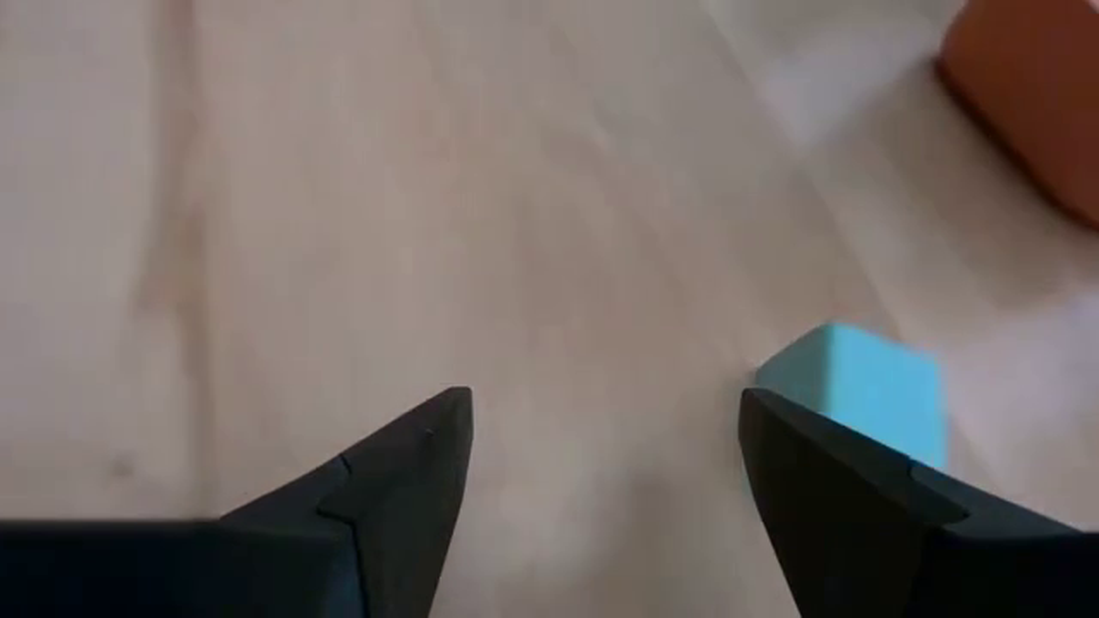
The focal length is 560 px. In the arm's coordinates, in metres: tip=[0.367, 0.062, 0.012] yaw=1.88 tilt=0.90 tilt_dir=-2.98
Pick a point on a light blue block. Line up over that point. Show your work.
Light blue block: pixel (845, 371)
Where the gripper would land: (580, 441)
Error right in the image ≈ 0.054 m
Error up in the image ≈ 0.011 m
Image right, in the arm's axes = (cos(yaw), sin(yaw)) = (cos(1.88), sin(1.88)) = (-0.304, 0.953)
Image up, in the arm's axes = (-sin(yaw), cos(yaw)) = (-0.953, -0.304)
Move = error right · image right + error up · image up = 0.054 · (-0.304, 0.953) + 0.011 · (-0.953, -0.304) = (-0.027, 0.048) m
New position = tip + move = (0.367, 0.062) + (-0.027, 0.048) = (0.340, 0.110) m
Length of the move = √((-0.027)² + 0.048²) = 0.055 m
Lined up before moving (within 0.02 m)? 0.055 ≥ 0.02, so no
